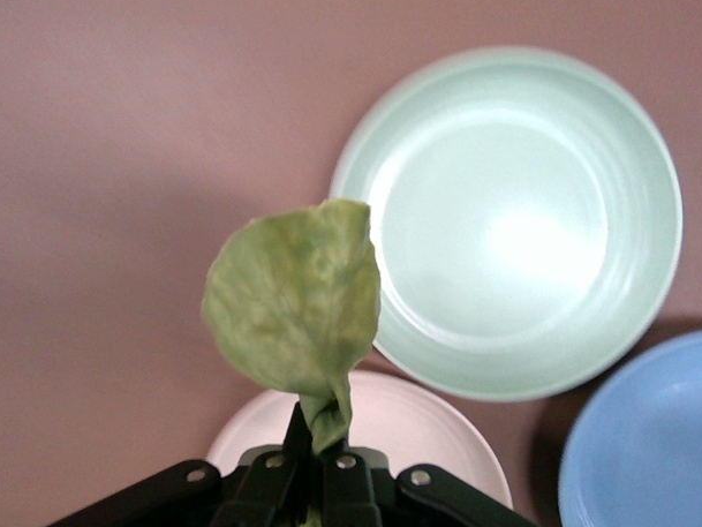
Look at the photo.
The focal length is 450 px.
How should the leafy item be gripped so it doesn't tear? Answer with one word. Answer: Gently
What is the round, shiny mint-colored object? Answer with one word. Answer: Plate
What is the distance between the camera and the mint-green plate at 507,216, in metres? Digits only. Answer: 0.271
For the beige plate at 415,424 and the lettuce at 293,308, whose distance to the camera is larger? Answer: beige plate
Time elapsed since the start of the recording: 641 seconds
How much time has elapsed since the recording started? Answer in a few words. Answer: 641 seconds
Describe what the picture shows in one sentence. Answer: A black gripper holds a wrinkled green leaf above a pinkish surface with mint-green, pale pink and blue dishes on it.
